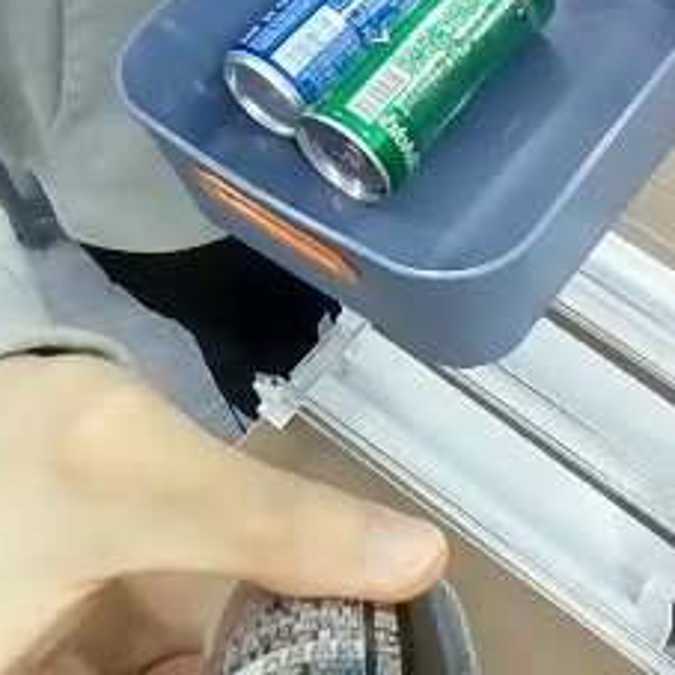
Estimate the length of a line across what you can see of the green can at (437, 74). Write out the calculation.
Physical size: about 4.2 cm
Edge pixels: (394, 32), (465, 101)
Apparent size = sqrt((465 - 394)^2 + (101 - 32)^2) = 99 px
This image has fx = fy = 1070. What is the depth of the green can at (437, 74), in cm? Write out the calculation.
Depth = focal length * physical size / apparent size = 1070 * 4.2 / 99 = 45.4 cm
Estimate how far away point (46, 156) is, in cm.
61.1
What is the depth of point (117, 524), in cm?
19.9
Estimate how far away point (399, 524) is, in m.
0.19
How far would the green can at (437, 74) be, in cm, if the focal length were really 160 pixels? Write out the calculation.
Depth = focal length * physical size / apparent size = 160 * 4.2 / 99 = 6.8 cm
